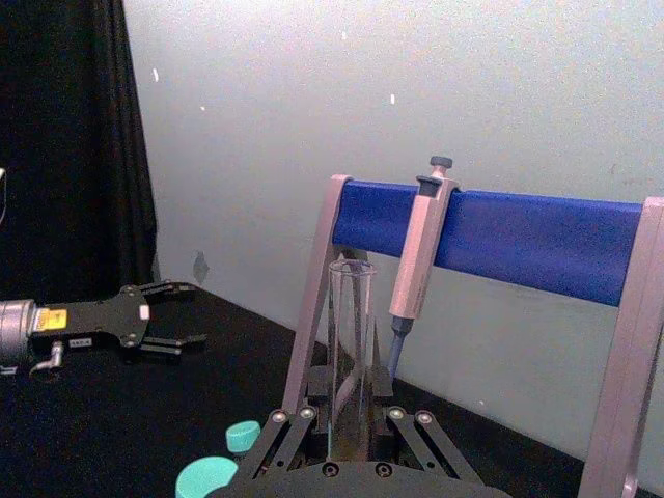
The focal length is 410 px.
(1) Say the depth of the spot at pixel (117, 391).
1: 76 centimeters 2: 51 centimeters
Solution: 2: 51 centimeters
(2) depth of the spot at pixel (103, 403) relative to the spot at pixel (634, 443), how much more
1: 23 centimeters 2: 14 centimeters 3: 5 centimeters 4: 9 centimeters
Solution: 1: 23 centimeters
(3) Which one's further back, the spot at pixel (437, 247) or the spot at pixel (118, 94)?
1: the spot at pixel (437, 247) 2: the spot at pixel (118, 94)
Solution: 2: the spot at pixel (118, 94)
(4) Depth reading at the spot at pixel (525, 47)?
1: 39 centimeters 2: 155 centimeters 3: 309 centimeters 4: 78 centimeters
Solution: 1: 39 centimeters
